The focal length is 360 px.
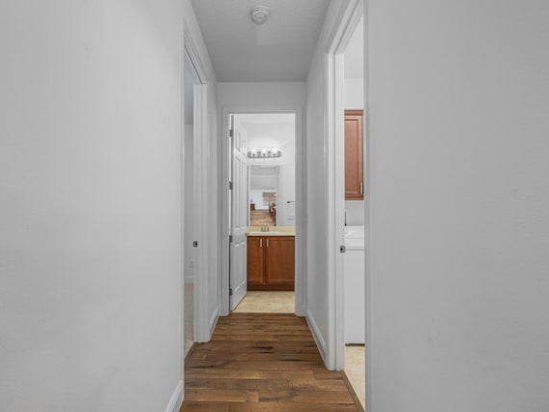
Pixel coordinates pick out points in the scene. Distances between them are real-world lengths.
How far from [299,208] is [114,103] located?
294cm

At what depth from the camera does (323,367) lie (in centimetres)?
273

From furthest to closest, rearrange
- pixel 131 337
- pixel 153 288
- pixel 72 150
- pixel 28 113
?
pixel 153 288
pixel 131 337
pixel 72 150
pixel 28 113

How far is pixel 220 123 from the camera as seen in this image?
4020mm

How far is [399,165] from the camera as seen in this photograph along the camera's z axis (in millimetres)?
1293

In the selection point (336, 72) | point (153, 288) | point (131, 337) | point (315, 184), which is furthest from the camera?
point (315, 184)

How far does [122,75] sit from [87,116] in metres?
0.34

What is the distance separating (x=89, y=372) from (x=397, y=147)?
1.24 m

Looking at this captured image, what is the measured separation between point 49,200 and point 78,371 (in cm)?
49

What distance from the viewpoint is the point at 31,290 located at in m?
0.77

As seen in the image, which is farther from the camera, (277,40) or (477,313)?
(277,40)

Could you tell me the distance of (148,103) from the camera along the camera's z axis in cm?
158

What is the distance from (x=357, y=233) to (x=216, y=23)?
7.63 feet

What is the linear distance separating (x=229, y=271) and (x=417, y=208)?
3.21m

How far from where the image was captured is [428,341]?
107cm

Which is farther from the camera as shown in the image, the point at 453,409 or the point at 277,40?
the point at 277,40

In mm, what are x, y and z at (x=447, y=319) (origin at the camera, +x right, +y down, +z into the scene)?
(456, 301, 965)

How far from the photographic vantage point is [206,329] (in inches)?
127

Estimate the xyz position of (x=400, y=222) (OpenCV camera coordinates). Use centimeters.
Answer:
(45, 6, 129)

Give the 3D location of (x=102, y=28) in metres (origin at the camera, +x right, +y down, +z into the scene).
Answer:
(-0.54, -0.56, 1.11)

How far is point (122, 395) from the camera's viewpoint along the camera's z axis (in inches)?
50.8

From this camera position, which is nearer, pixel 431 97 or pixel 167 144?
pixel 431 97

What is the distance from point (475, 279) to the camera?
0.84 meters
